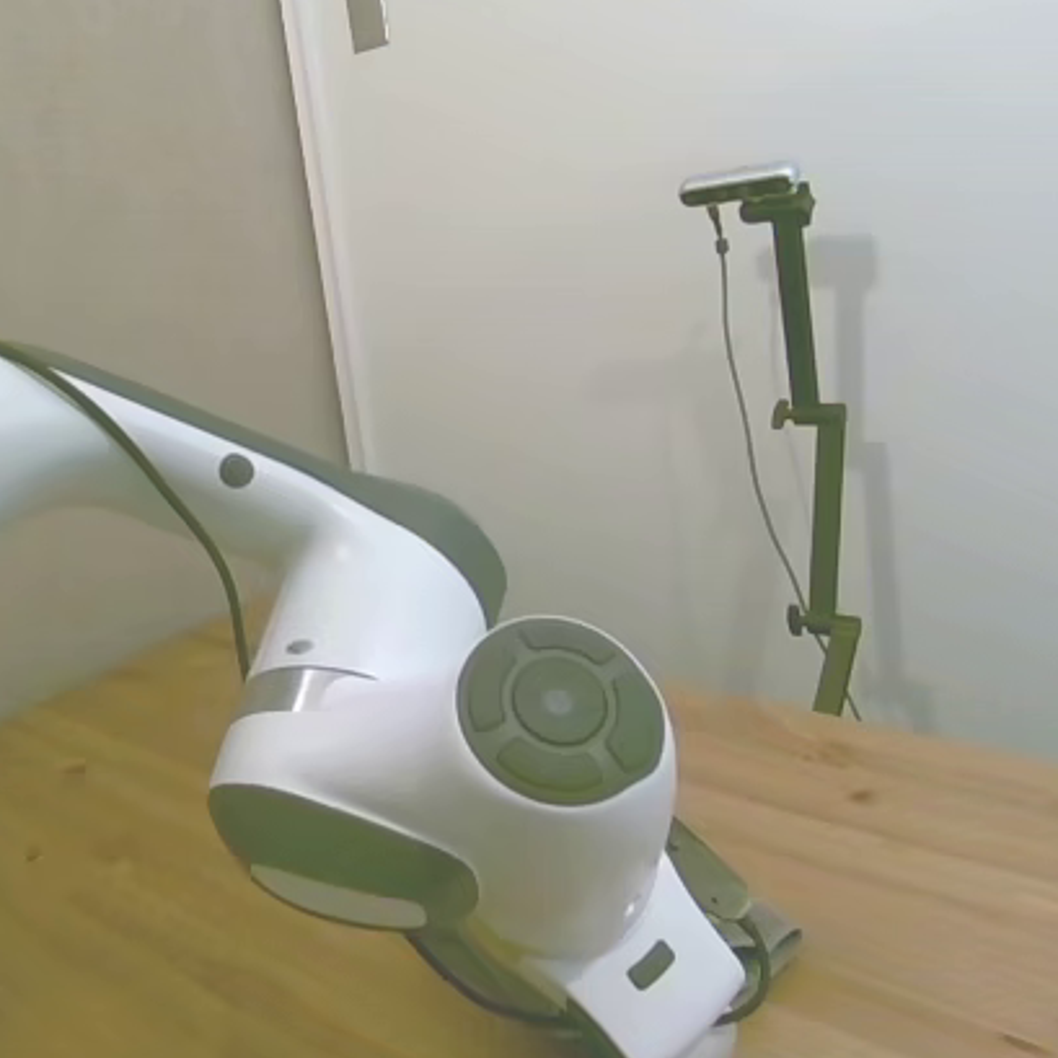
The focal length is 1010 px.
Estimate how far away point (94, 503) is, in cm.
42.0
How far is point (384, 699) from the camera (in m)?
0.364
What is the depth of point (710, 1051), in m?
0.433
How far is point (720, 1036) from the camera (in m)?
0.435
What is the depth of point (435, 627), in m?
0.412
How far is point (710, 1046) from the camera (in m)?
0.432
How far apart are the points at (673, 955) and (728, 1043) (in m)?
0.058
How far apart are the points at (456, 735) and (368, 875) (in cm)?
6.6
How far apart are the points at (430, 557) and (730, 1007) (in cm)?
23.5
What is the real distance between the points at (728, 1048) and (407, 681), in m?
0.239
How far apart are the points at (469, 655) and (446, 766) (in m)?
0.039
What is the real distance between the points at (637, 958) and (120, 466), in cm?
29.2
